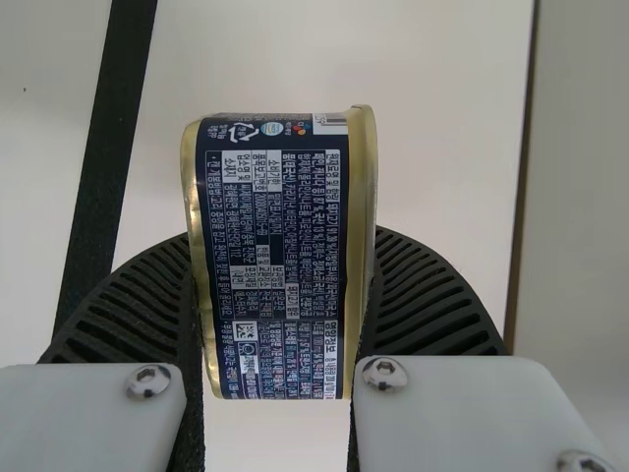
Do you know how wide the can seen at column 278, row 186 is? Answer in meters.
0.05 m.
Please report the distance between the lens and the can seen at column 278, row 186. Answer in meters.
0.09 m.
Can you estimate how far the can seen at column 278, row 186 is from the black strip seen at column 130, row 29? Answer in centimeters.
22 cm.
